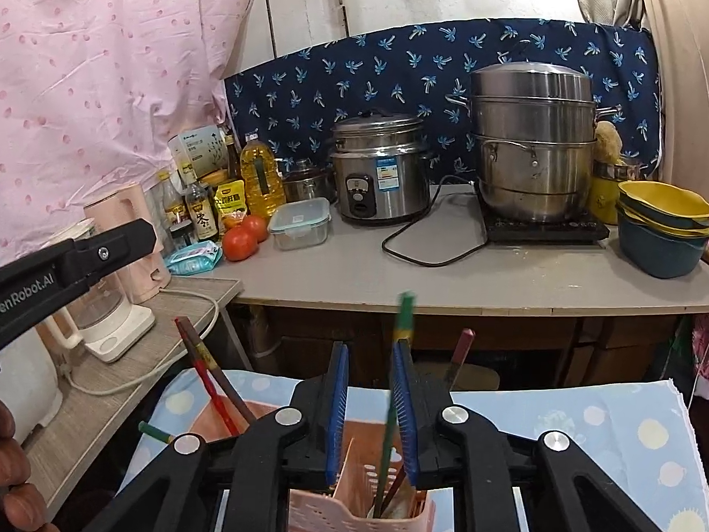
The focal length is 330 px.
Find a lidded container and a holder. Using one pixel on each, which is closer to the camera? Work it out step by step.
Lidded container: pixel (298, 224), depth ≈ 73.6 cm
Holder: pixel (358, 519), depth ≈ 18.3 cm
Compare the depths: 18.3 < 73.6
Answer: holder
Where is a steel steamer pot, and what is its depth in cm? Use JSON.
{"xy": [533, 141], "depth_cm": 52.6}
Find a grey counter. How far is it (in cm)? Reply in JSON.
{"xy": [474, 281], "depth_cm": 55.8}
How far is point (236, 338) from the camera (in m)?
0.68
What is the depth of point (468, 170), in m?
1.01
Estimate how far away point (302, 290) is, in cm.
60.7
